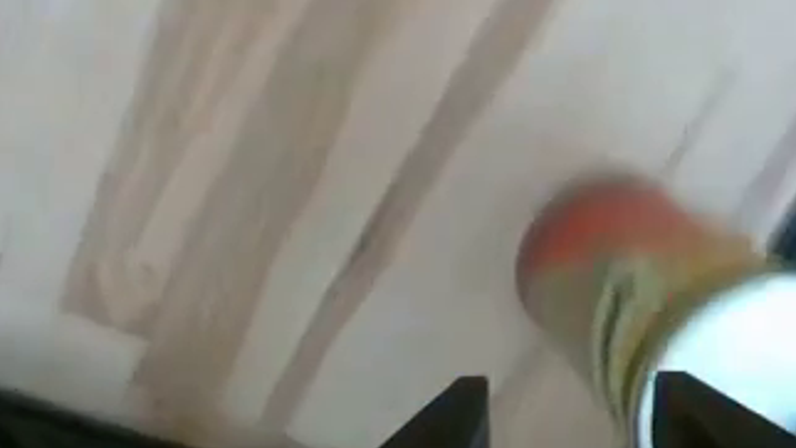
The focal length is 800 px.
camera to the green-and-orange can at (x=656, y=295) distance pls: About 210 millimeters.
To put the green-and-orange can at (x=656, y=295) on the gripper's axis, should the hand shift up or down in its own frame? Go down.
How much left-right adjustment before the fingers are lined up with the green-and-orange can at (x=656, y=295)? It's 31 millimeters right.
